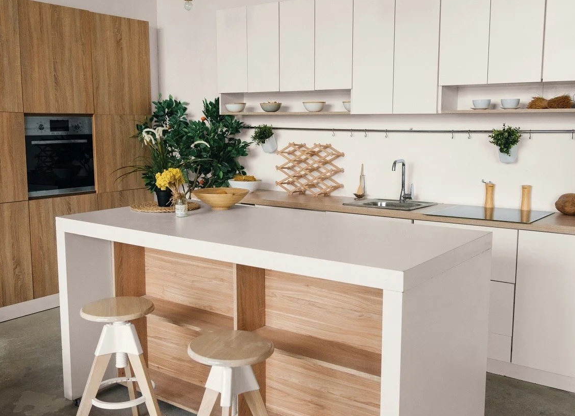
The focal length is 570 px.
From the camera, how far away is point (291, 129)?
4.89 metres

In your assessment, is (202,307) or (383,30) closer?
(202,307)

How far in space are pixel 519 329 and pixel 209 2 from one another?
3.85 m

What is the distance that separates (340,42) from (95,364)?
2.78 m

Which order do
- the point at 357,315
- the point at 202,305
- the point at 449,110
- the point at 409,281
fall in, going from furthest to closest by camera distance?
the point at 449,110
the point at 202,305
the point at 357,315
the point at 409,281

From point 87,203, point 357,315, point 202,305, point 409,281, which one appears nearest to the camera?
point 409,281

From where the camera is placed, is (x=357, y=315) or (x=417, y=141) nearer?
(x=357, y=315)

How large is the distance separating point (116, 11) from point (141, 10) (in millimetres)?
280

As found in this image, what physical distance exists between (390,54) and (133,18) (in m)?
2.71

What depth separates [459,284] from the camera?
222 cm

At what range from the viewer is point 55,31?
14.8 feet

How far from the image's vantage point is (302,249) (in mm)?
2165

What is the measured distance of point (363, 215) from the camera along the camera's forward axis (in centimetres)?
393

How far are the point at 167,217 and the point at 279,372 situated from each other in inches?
38.1

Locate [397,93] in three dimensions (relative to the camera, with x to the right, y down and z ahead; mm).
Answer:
(767, -794, 3961)

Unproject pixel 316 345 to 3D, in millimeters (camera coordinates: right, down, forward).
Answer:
(129, 602, 2511)

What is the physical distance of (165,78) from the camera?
561 centimetres

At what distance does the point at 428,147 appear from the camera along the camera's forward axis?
13.8 ft

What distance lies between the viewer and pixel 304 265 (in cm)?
205

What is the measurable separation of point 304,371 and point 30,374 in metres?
1.82

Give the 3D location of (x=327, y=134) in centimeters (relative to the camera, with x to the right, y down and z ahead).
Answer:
(33, -61, 470)

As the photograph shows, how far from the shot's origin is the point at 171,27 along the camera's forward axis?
5.52 m
